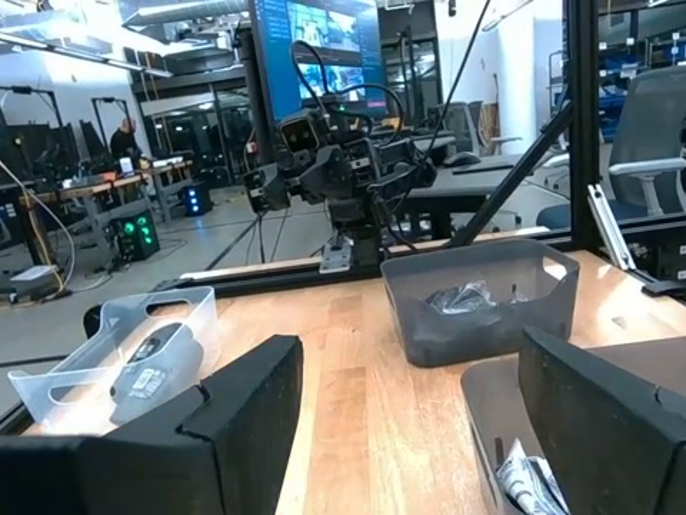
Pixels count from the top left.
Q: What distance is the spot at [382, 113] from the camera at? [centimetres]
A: 161.7cm
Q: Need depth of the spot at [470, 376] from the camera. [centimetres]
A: 30.8cm
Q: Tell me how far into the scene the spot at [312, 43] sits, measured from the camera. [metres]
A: 1.309m
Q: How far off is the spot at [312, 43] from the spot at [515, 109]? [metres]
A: 3.861m
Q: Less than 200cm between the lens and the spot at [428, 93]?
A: no
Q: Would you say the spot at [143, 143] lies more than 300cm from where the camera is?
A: yes
